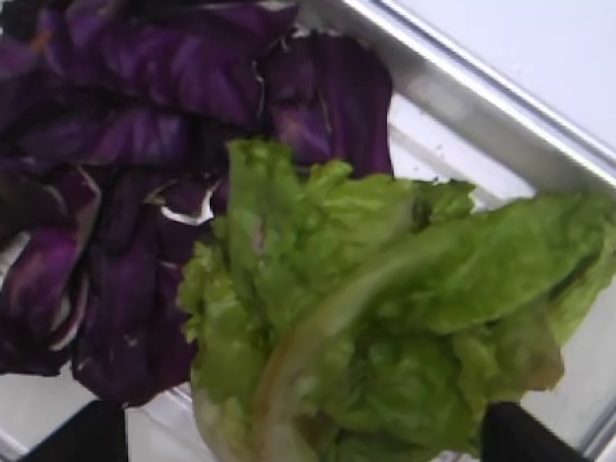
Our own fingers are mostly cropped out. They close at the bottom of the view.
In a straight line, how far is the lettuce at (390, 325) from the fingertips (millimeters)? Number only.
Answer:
54
